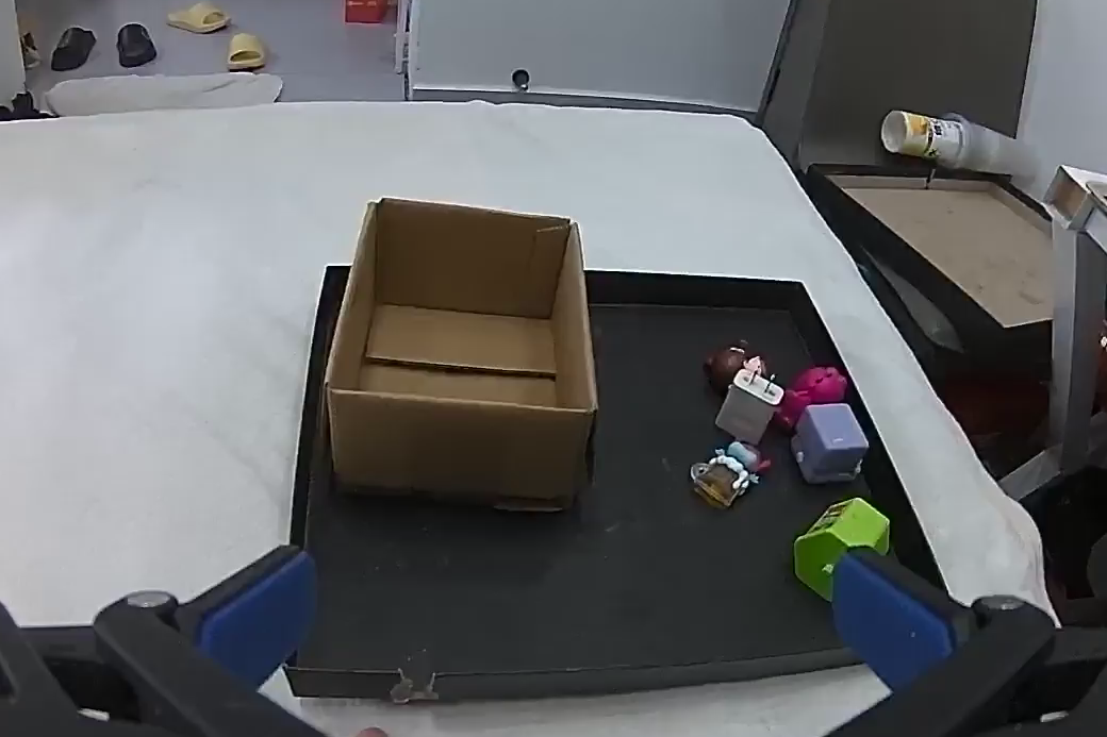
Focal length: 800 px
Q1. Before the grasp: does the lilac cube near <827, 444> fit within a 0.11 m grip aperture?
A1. Yes.

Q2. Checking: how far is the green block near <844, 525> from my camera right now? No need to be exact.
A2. Looks like 47 cm.

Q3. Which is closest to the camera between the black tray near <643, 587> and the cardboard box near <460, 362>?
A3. The black tray, it seems.

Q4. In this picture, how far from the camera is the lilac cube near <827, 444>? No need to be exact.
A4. That's 53 cm.

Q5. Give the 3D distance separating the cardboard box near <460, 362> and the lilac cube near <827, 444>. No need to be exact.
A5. Close to 27 cm.

